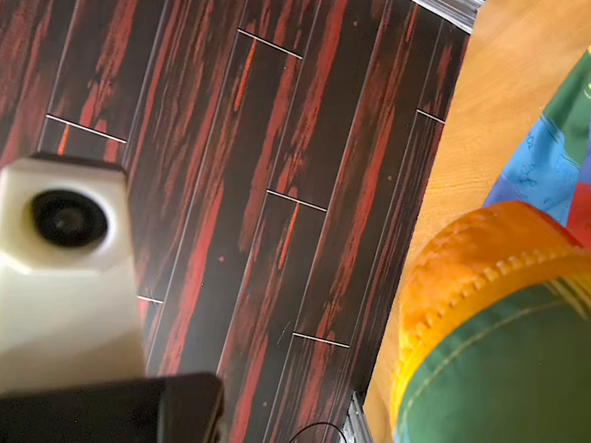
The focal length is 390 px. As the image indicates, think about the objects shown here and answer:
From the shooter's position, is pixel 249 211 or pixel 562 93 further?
pixel 249 211

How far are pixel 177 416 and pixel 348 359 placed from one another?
2.183 ft

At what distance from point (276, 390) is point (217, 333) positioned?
0.491 ft

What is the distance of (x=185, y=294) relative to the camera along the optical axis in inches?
29.76

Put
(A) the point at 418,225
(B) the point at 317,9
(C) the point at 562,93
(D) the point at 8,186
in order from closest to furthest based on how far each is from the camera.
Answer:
1. (D) the point at 8,186
2. (C) the point at 562,93
3. (A) the point at 418,225
4. (B) the point at 317,9

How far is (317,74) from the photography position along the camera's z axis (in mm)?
749

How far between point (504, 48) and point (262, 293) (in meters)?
0.549

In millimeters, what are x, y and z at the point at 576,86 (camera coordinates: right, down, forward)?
(238, -110, 296)

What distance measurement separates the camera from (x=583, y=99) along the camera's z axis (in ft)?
0.951

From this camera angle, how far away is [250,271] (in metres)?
0.755

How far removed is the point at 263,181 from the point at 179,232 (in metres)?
0.163

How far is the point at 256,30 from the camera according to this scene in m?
0.747

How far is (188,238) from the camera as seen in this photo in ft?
2.473

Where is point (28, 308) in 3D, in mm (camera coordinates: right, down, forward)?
(-84, 28, 155)

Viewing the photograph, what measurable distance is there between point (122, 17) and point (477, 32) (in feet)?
1.893

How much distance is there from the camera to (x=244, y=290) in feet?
2.482

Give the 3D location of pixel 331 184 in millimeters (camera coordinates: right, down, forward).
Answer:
(74, -64, 752)

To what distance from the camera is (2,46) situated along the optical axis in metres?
0.746

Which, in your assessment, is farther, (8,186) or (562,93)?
(562,93)

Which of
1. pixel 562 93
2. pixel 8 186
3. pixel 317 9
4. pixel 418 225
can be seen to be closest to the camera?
pixel 8 186

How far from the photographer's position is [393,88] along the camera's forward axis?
0.750 m

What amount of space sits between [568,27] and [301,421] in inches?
28.90
